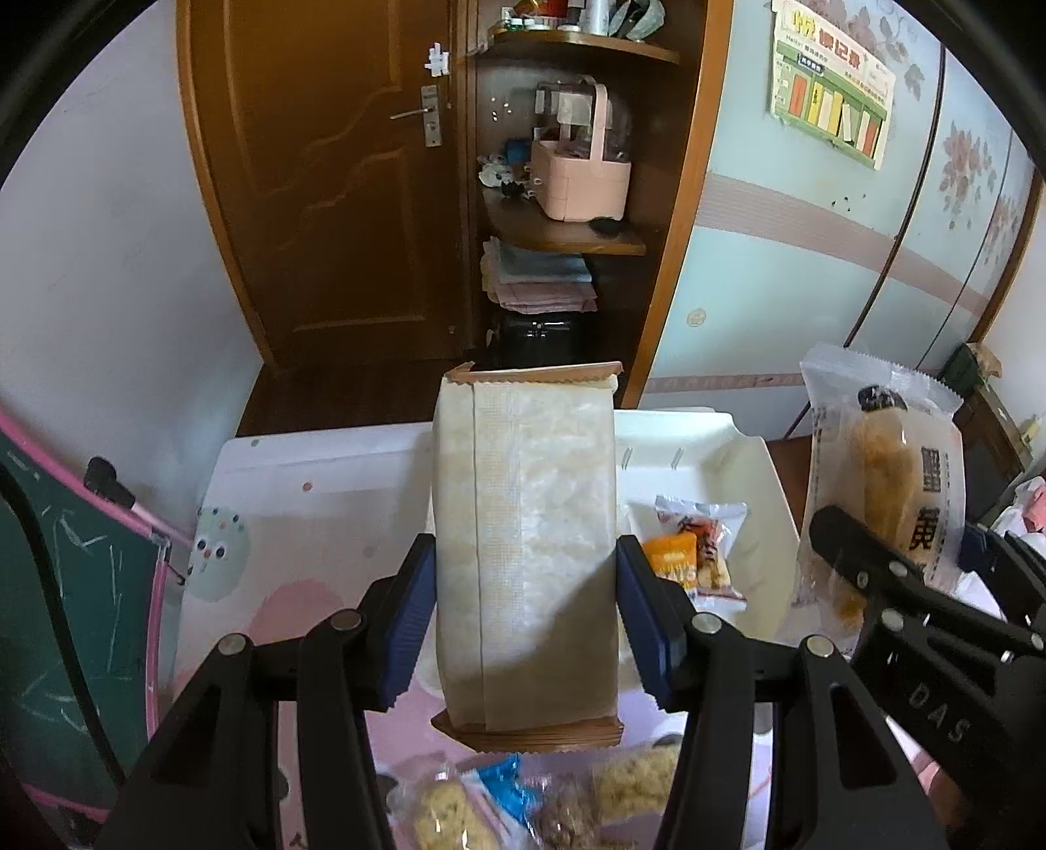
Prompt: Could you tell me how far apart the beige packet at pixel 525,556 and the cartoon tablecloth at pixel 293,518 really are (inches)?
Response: 14.7in.

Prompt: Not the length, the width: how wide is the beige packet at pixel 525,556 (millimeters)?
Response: 48mm.

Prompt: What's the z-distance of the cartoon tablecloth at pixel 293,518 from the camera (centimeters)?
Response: 38.0cm.

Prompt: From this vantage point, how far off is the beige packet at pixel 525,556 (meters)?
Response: 0.103m.

